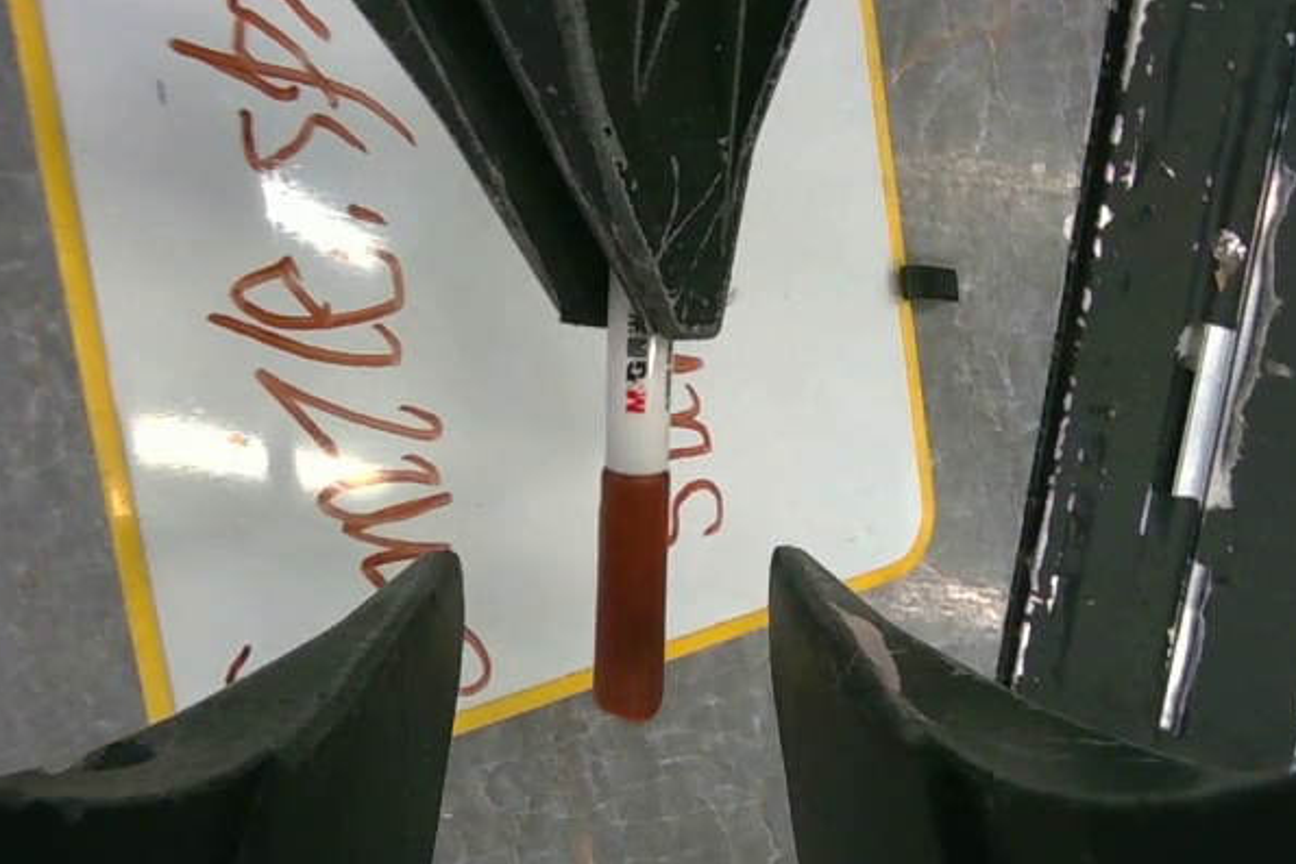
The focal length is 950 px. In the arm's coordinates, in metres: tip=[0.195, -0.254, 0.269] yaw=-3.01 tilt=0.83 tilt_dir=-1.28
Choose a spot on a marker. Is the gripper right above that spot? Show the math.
Marker: at (632, 501)
Going straight down, the gripper lands at: (612, 568)
Error right in the picture ~ 0.003 m
Error up in the picture ~ 0.011 m
Picture right, in the arm's axes = (cos(yaw), sin(yaw)) = (cos(-3.01), sin(-3.01)) = (-0.991, -0.131)
Picture up, in the arm's axes = (-sin(yaw), cos(yaw)) = (0.131, -0.991)
Move = error right * picture right + error up * picture up = 0.003 * (-0.991, -0.131) + 0.011 * (0.131, -0.991) = (-0.002, -0.011) m
Target = tip + move = (0.195, -0.254) + (-0.002, -0.011) = (0.193, -0.265) m
Length of the move = sqrt((-0.002)**2 + (-0.011)**2) = 0.011 m
Lined up (within 0.02 m)? 0.011 < 0.02, so yes
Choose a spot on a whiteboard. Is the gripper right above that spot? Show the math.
Whiteboard: at (343, 384)
Going straight down, the gripper lands at: (612, 568)
Error right in the picture ~ -0.087 m
Error up in the picture ~ 0.030 m
Picture right, in the arm's axes = (cos(yaw), sin(yaw)) = (cos(-3.01), sin(-3.01)) = (-0.991, -0.131)
Picture up, in the arm's axes = (-sin(yaw), cos(yaw)) = (0.131, -0.991)
Move = error right * picture right + error up * picture up = -0.087 * (-0.991, -0.131) + 0.030 * (0.131, -0.991) = (0.090, -0.018) m
Target = tip + move = (0.195, -0.254) + (0.090, -0.018) = (0.285, -0.272) m
Length of the move = sqrt(0.090**2 + (-0.018)**2) = 0.092 m
Lined up (within 0.02 m)? 0.092 >= 0.02, so no
